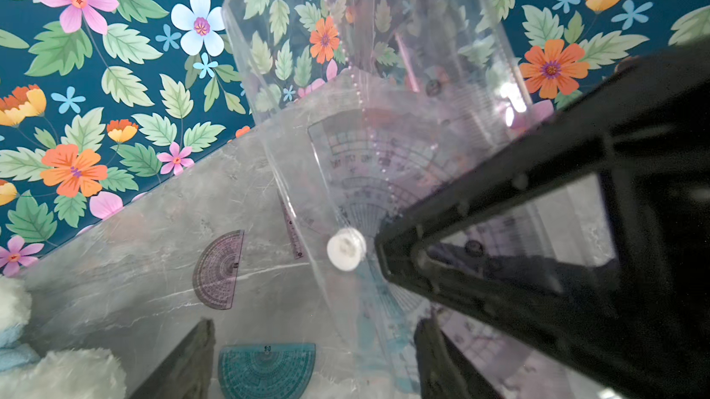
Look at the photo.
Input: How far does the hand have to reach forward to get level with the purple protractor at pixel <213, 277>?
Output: Approximately 7.9 inches.
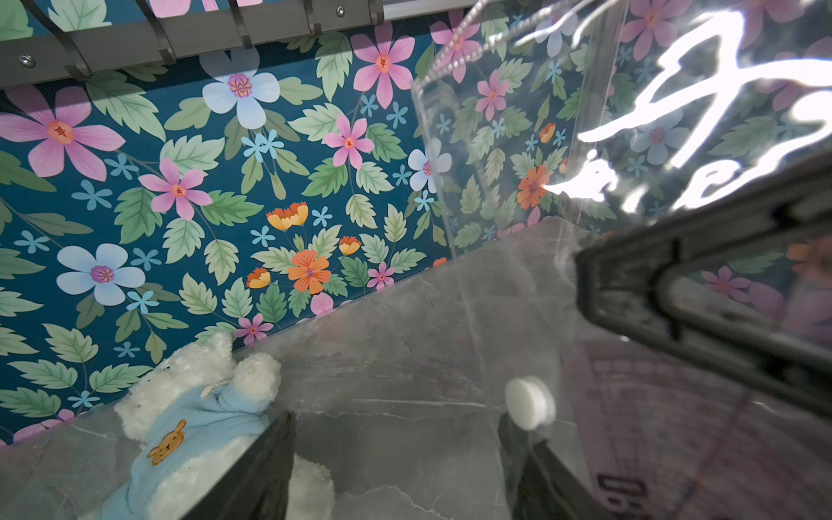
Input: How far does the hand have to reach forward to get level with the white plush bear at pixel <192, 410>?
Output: Approximately 5.6 inches.
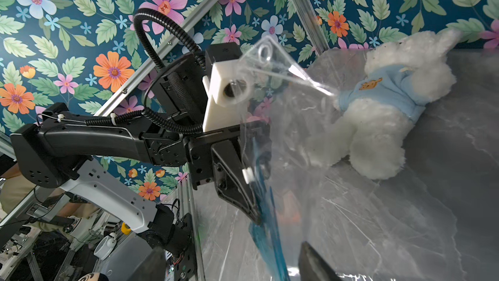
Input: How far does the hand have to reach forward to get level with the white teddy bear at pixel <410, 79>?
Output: Approximately 10.3 inches.
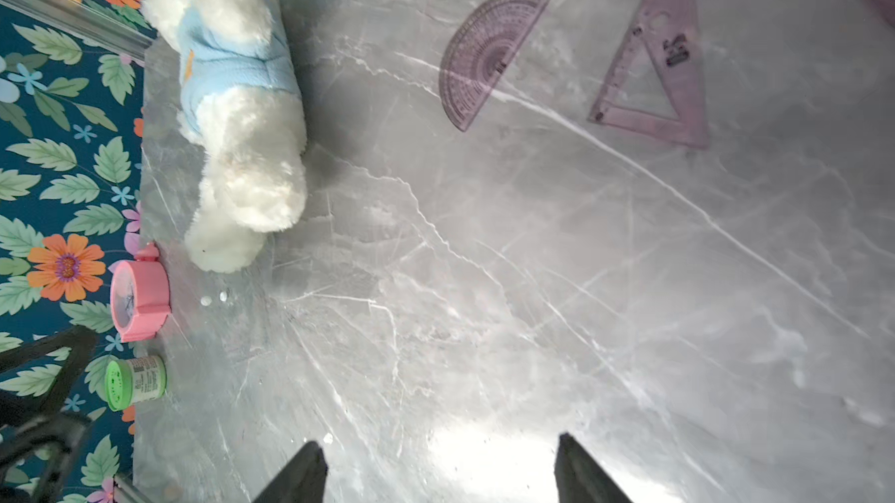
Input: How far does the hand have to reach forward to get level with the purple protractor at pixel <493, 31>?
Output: Approximately 9.4 inches.
